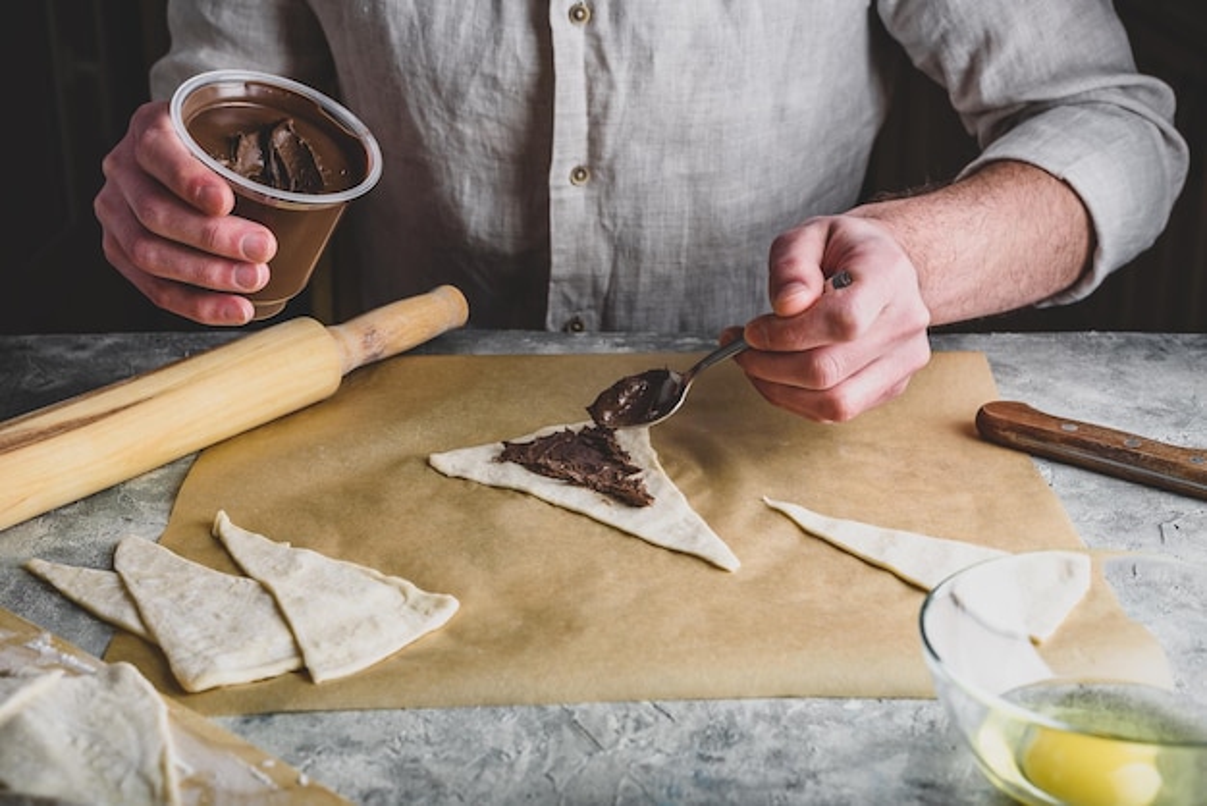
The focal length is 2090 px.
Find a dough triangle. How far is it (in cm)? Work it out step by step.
Pixel: (976, 591)
Opposite edges: (764, 498), (1076, 602)
Apparent size = sqrt((1076 - 764)**2 + (602 - 498)**2) = 329 px
Actual size ~ 11.6 cm
Distance = focal length * actual size / apparent size = 2090 * 11.6 / 329 = 73.7 cm
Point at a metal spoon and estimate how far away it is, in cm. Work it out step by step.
Pixel: (666, 384)
Opposite edges: (596, 423), (851, 280)
Apparent size = sqrt((851 - 596)**2 + (423 - 280)**2) = 292 px
Actual size ~ 12.6 cm
Distance = focal length * actual size / apparent size = 2090 * 12.6 / 292 = 90.2 cm
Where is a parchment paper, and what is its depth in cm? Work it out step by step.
Pixel: (612, 577)
Opposite edges: (164, 538), (1074, 531)
Apparent size = sqrt((1074 - 164)**2 + (538 - 531)**2) = 910 px
Actual size ~ 36.0 cm
Distance = focal length * actual size / apparent size = 2090 * 36.0 / 910 = 82.7 cm
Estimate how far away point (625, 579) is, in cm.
78.9
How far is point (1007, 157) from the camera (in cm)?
98.2
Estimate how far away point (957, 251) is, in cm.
94.3
